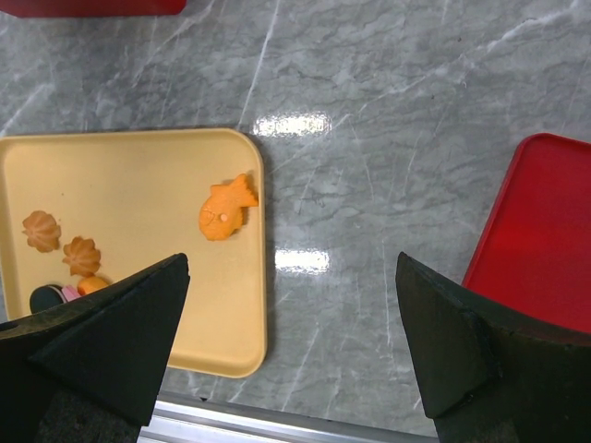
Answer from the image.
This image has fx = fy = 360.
Q: Determine the vector, in cm, from the camera's origin to the flowers, with components along x right, y down, z forward.
A: (-26.7, 1.1, 36.8)
Q: Please provide the camera-relative position of the fish as an (x, y, z) triple in cm, using the convention x right, y down, z forward.
A: (-6.2, -0.9, 30.0)
Q: pos of the lid relative to cam, x right, y down, z forward, in cm
A: (17.2, 1.5, 25.5)
